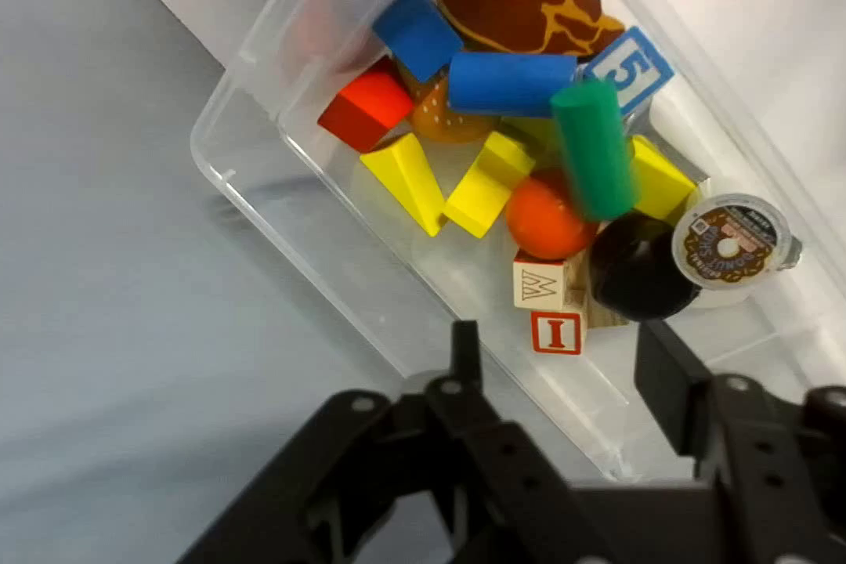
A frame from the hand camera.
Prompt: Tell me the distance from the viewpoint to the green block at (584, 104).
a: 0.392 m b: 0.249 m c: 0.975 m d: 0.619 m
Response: b

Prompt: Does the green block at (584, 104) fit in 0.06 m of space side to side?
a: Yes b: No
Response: a

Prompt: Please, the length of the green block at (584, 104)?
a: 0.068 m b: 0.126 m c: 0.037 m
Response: a

